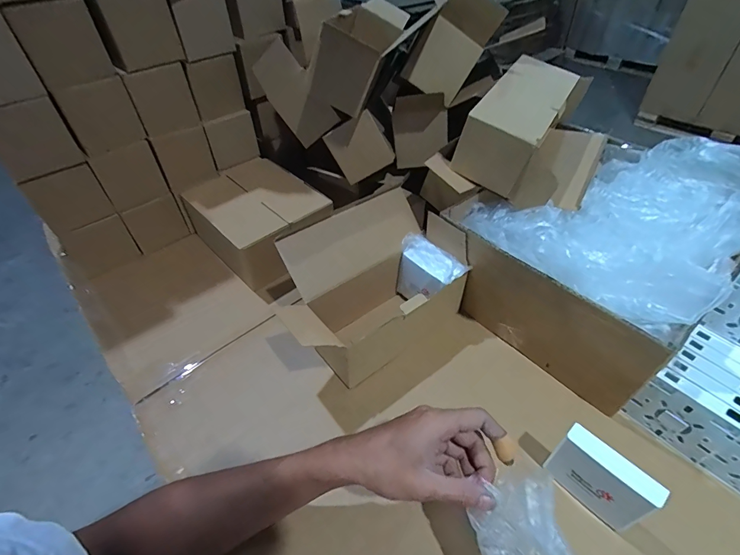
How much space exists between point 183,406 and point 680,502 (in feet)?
1.947

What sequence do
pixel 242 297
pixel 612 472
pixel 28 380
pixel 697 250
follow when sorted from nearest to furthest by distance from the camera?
pixel 612 472
pixel 697 250
pixel 242 297
pixel 28 380

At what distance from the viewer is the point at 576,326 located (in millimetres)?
442

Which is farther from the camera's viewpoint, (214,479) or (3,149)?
(3,149)

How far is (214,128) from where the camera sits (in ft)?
2.313

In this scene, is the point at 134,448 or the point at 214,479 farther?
the point at 134,448

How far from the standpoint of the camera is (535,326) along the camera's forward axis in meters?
0.496

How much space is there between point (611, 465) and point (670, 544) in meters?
0.117

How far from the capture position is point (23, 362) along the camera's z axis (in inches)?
51.70

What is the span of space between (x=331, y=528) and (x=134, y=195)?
0.752 meters

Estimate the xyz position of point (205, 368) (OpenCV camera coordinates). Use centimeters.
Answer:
(-23.3, 12.9, 52.6)

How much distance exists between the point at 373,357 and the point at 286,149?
584 mm

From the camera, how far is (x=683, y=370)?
1.371 ft

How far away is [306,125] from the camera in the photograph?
26.16 inches

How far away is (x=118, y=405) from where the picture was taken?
4.113 ft

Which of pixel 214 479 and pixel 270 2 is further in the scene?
pixel 270 2

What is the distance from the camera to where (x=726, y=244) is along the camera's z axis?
1.406 feet

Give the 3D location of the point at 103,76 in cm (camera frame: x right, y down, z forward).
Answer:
(-36.4, -27.5, 50.8)

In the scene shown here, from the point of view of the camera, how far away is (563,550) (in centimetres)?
27.3

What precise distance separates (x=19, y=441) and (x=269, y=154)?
1231 mm

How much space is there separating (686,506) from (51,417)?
5.323 ft

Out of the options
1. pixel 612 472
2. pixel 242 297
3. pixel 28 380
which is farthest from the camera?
pixel 28 380

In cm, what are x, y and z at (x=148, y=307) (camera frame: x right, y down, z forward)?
(-39.7, 5.5, 66.8)
